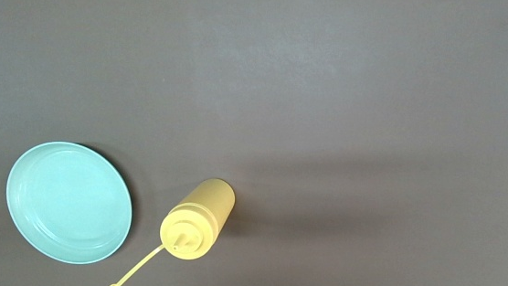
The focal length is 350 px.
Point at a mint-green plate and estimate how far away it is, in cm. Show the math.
Position in the image: (68, 197)
Opposite edges: (22, 155), (116, 250)
Apparent size = sqrt((116 - 22)**2 + (250 - 155)**2) = 134 px
True size ~ 19.8 cm
Distance = focal length * true size / apparent size = 350 * 19.8 / 134 = 51.7 cm
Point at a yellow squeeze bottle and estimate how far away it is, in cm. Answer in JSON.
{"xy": [192, 226], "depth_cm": 39.0}
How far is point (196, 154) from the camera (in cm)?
54.3
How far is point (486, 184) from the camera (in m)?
0.534
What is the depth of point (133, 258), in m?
0.593
